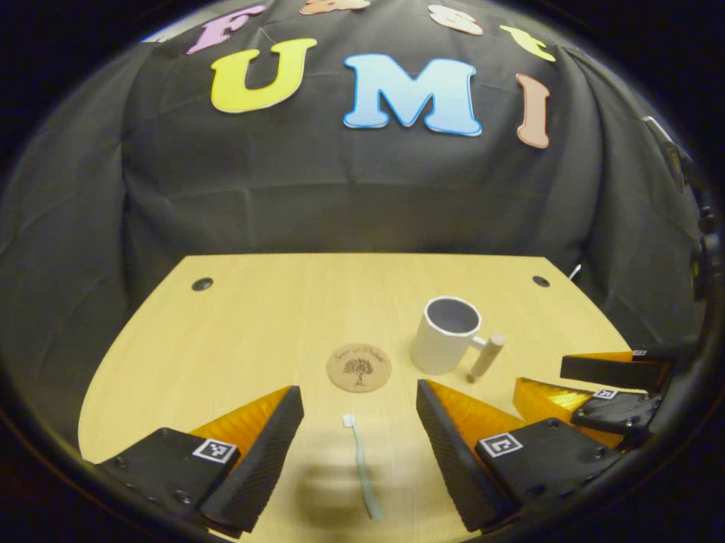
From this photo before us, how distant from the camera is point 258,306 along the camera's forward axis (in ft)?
1.447

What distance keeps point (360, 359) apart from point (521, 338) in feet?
1.043

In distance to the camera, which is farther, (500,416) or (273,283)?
(273,283)

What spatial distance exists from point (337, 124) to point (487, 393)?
80.2cm

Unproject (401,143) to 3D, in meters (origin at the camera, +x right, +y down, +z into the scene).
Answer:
(0.118, -0.429, 0.619)

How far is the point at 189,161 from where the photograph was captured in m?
0.551

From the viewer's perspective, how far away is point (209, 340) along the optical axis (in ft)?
1.138

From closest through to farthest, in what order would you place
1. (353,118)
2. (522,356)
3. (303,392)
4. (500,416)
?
1. (500,416)
2. (303,392)
3. (522,356)
4. (353,118)

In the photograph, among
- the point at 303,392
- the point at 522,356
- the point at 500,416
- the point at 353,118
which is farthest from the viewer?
the point at 353,118

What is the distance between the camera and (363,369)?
33.0 centimetres

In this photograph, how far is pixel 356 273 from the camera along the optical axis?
0.566 metres

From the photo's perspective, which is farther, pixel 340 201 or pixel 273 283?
pixel 340 201

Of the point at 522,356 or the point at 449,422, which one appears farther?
the point at 522,356

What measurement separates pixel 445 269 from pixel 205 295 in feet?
1.906

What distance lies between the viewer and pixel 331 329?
0.408m

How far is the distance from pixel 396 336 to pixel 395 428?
183mm

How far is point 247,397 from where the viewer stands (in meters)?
0.270

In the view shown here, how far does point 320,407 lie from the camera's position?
275 mm

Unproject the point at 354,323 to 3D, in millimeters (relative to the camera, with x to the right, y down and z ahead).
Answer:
(-15, 105, 423)

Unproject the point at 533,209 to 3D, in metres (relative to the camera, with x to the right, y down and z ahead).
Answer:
(0.605, -0.251, 0.677)

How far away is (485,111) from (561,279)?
0.648 m

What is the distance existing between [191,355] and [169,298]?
0.675 ft

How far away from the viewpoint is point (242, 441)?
71 mm
